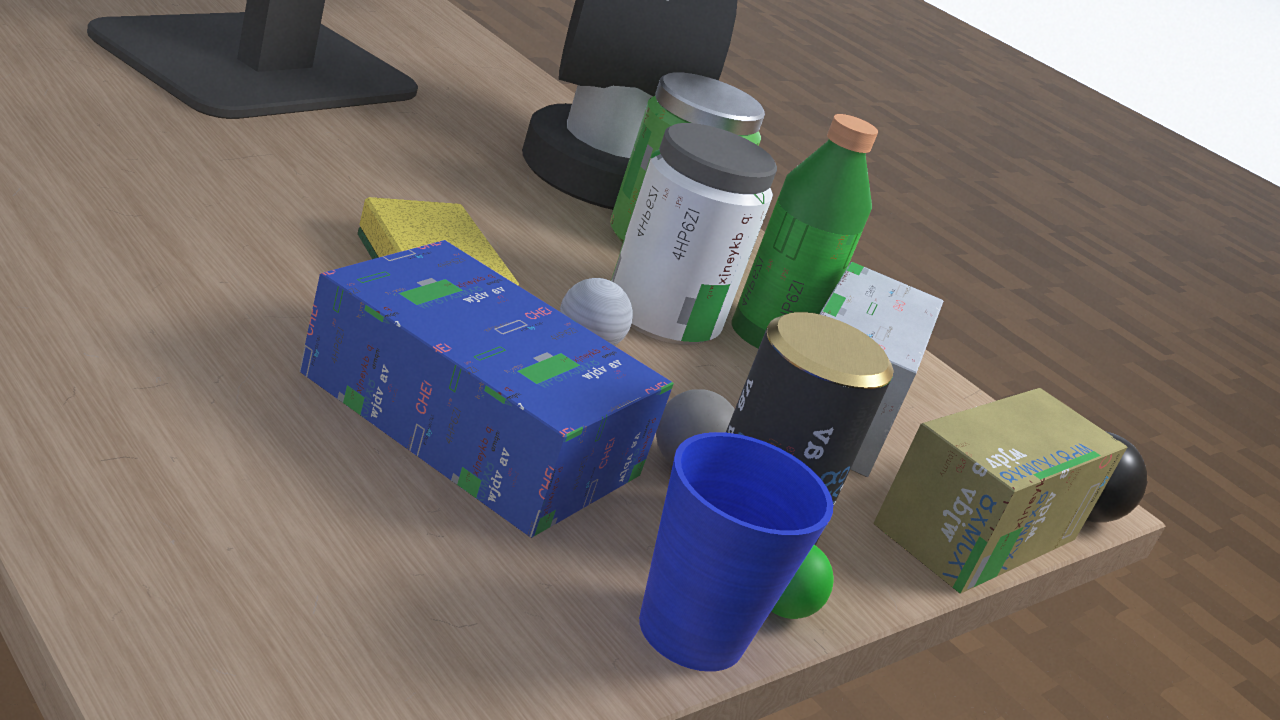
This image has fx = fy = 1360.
What's the camera depth reading for the bottle at column 810, row 231 in cm? -> It's about 87.8 centimetres away.
Depth to the ball at column 599, row 308, please. Measure in cm. -> 82.0 centimetres.
How far apart, point to point, are the cup at column 724, row 554 and the surface at column 9, row 62 in cm? -> It comes to 67.8 centimetres.
